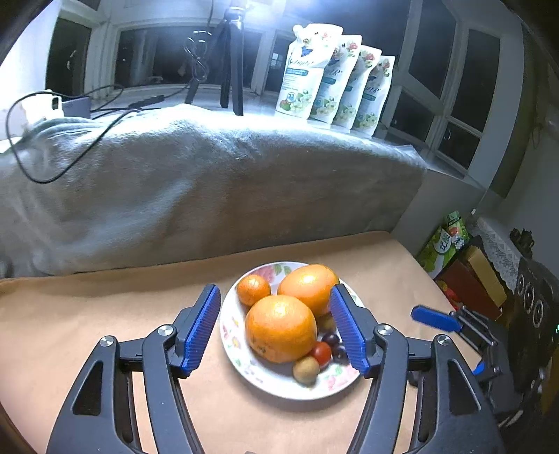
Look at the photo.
Given the spot at pixel (180,162) and the spot at pixel (279,245), return the one farther from the camera.
A. the spot at pixel (180,162)
B. the spot at pixel (279,245)
B. the spot at pixel (279,245)
Which is further off, the spot at pixel (323,206) or the spot at pixel (183,348)?
A. the spot at pixel (323,206)
B. the spot at pixel (183,348)
A. the spot at pixel (323,206)
does the camera sit more than 19 cm from the spot at pixel (385,261)
A. No
B. Yes
B. Yes
between the spot at pixel (371,324) and the spot at pixel (161,250) which is further from camera
A. the spot at pixel (161,250)
B. the spot at pixel (371,324)
A. the spot at pixel (161,250)
